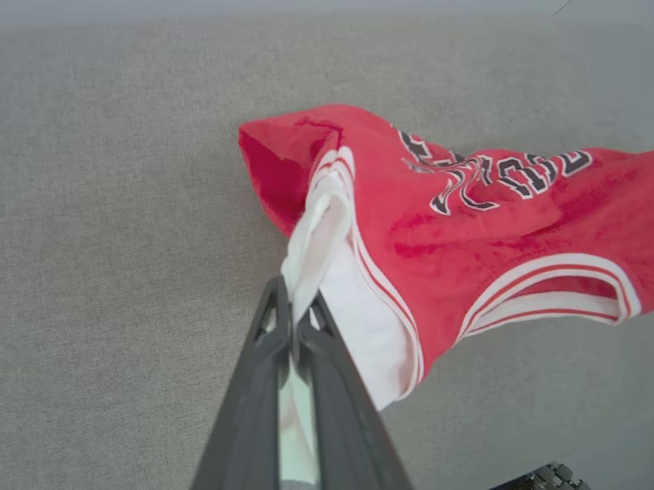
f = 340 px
Question: I'm trying to tell which is farther from the camera, the garment seen at 508,218 or the point at 481,457.
Answer: the point at 481,457

Question: I'm trying to tell which is farther from the camera, the point at 207,173 or the point at 609,346.
Answer: the point at 609,346

Question: depth from camera for the point at 127,398
A rough figure will do.
Answer: 239 millimeters

